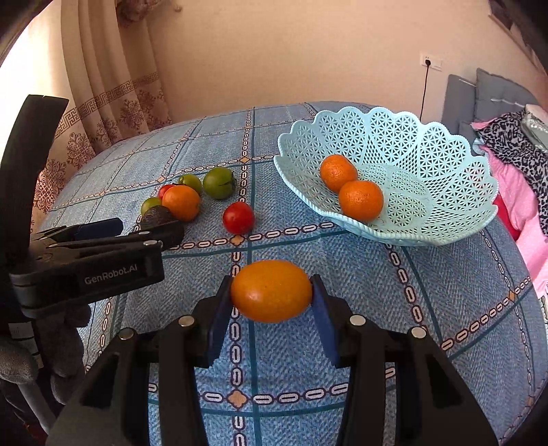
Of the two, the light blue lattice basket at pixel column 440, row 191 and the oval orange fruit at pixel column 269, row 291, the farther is the light blue lattice basket.
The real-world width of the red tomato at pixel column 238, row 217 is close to 3 centimeters.
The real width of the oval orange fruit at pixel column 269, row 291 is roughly 4 centimeters.
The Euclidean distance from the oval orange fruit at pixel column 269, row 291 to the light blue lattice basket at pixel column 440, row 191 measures 21 centimeters.
